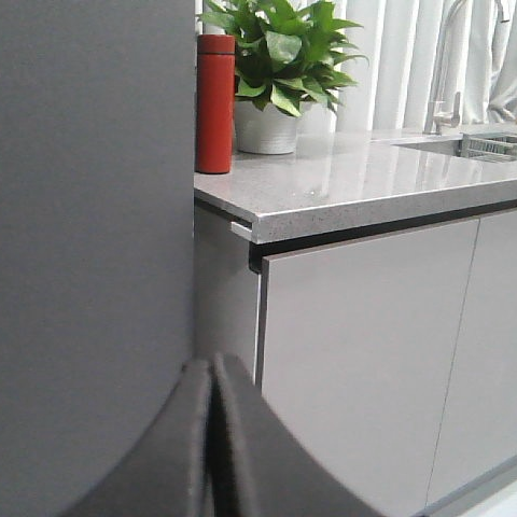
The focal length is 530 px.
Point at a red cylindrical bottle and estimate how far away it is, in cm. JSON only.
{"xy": [212, 137], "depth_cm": 95.4}
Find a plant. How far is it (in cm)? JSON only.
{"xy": [289, 49], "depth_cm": 100.5}
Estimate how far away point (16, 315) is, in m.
0.603
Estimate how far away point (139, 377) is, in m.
0.719
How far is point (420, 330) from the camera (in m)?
1.034
